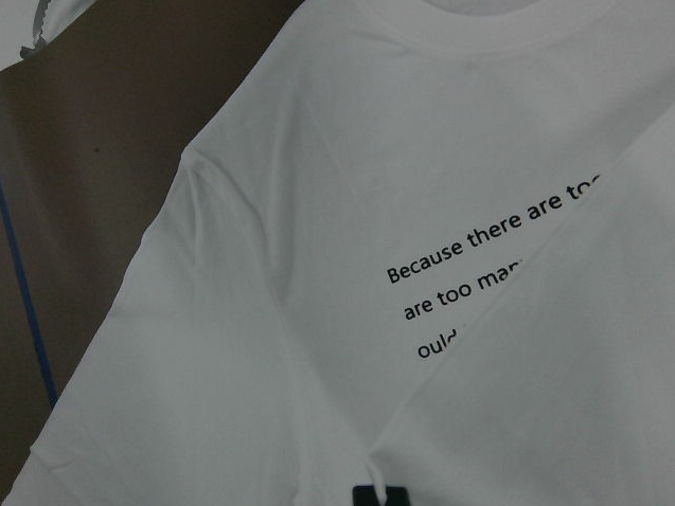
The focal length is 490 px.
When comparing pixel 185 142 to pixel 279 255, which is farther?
pixel 185 142

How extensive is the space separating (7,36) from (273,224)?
517mm

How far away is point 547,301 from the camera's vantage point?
0.214m

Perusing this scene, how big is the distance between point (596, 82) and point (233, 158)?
0.732 ft

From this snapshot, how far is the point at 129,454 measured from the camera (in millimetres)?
361

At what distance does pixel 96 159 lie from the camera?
0.390m

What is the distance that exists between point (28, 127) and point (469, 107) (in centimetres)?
37.6

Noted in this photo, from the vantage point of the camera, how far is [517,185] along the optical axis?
0.263 metres

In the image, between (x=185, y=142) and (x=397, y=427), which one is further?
(x=185, y=142)

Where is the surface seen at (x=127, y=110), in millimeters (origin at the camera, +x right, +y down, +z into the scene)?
(-162, -110, 379)

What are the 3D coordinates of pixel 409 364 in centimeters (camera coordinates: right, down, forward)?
(4.1, 6.4, 28.1)

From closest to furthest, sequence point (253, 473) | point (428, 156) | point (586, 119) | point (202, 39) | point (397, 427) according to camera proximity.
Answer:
point (397, 427) → point (586, 119) → point (428, 156) → point (253, 473) → point (202, 39)

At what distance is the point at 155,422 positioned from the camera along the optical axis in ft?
1.161

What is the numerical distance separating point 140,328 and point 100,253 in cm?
7.1

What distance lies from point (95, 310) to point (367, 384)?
22.8 centimetres

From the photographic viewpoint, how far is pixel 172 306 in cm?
35.3

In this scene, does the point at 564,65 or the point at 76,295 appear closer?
the point at 564,65

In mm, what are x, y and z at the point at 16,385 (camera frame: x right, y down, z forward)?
(-272, 113, 415)

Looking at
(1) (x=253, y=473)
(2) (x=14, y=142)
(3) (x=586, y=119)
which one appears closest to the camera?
(3) (x=586, y=119)

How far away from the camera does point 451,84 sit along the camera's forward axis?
280mm

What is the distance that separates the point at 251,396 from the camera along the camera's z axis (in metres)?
0.323

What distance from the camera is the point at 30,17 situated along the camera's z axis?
0.578 m

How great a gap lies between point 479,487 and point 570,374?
6.5cm
